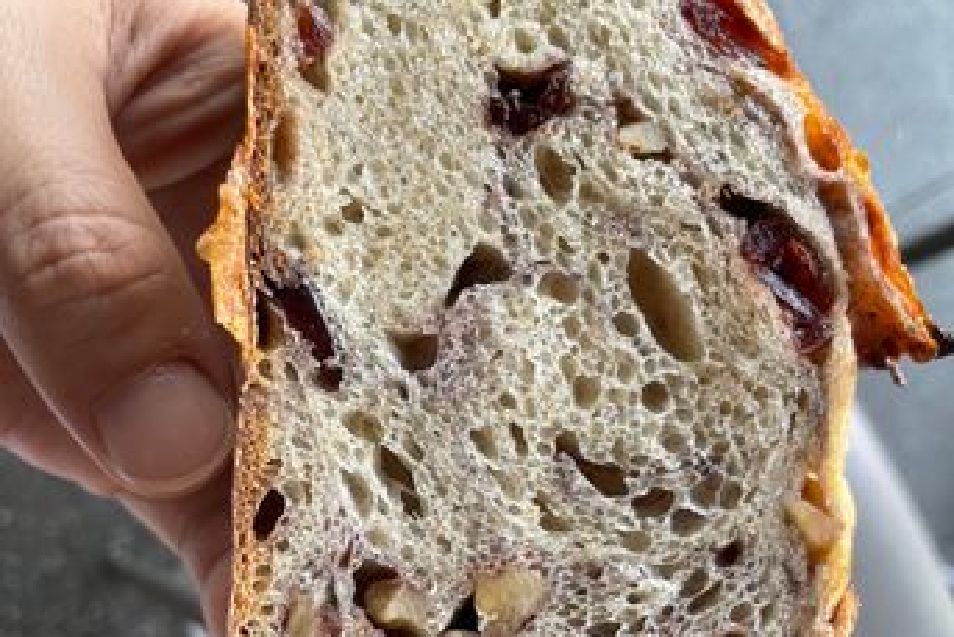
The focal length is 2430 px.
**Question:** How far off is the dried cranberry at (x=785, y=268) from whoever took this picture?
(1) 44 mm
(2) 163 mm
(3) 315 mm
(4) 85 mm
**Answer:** 3

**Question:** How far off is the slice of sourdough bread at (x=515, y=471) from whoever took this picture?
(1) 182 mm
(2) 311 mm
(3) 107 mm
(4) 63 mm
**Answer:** 2

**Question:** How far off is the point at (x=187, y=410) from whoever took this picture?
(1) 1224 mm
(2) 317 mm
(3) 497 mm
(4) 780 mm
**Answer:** 2

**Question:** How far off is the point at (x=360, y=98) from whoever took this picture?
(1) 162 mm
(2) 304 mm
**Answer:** 2

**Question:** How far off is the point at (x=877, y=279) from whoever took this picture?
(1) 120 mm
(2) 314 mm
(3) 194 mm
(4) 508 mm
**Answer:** 2

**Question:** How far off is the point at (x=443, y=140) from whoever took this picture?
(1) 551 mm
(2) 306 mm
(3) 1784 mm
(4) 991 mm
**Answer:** 2

